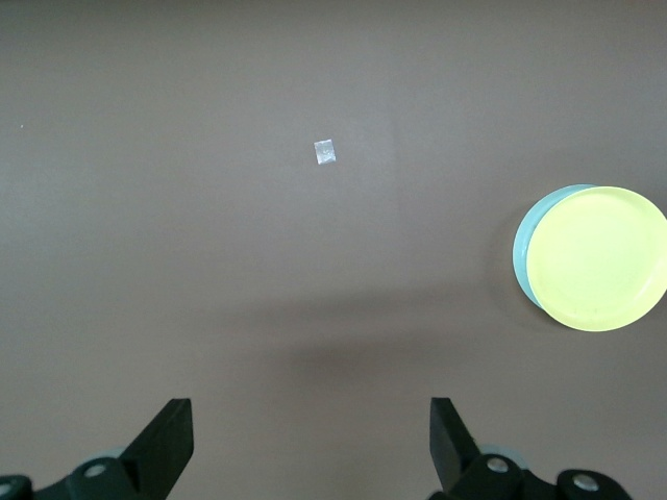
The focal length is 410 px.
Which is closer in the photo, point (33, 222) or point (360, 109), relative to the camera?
point (360, 109)

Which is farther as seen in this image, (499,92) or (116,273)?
(116,273)

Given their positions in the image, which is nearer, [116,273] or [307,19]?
[307,19]

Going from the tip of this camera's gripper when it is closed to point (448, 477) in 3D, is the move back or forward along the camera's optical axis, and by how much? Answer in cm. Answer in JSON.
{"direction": "back", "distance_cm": 4.3}

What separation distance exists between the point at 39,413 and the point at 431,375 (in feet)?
1.900

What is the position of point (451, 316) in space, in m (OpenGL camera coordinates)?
(0.157, -0.084, -0.553)

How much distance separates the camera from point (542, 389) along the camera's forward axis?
0.558 m

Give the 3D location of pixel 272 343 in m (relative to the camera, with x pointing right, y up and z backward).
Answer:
(-0.090, -0.125, -0.567)

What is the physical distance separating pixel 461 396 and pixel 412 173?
0.316 m

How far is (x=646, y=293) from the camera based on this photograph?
50.7 cm

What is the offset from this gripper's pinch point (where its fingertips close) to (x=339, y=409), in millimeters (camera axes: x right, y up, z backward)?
(14, -159, -409)

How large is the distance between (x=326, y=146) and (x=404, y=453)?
1.458ft

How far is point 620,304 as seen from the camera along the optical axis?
51.3 cm

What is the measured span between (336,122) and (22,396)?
23.84 inches

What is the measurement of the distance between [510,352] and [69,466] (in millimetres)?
667

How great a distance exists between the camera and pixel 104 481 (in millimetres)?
99

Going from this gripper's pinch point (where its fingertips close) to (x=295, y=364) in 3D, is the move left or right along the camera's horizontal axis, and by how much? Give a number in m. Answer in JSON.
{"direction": "left", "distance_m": 0.048}

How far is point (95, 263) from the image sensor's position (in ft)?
1.857

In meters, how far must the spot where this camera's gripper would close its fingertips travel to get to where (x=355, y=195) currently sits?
0.403

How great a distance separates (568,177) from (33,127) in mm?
724

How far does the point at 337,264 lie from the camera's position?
1.809 ft

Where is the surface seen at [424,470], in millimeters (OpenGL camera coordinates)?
(126, -309, -575)

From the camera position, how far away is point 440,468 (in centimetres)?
13.3

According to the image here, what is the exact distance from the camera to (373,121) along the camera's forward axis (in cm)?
52.8

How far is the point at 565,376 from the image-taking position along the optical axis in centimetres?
55.6
